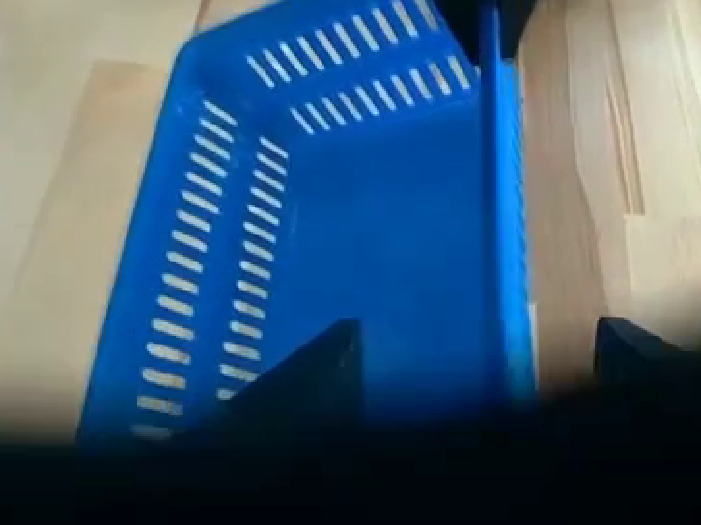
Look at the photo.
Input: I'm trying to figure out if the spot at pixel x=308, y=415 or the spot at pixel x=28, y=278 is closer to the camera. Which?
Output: spot at pixel x=308, y=415
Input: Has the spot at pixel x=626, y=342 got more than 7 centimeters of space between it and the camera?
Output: yes
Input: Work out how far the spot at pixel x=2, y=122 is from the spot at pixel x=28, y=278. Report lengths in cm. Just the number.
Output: 8.6
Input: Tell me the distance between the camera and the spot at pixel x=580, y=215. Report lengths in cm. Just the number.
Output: 28.7
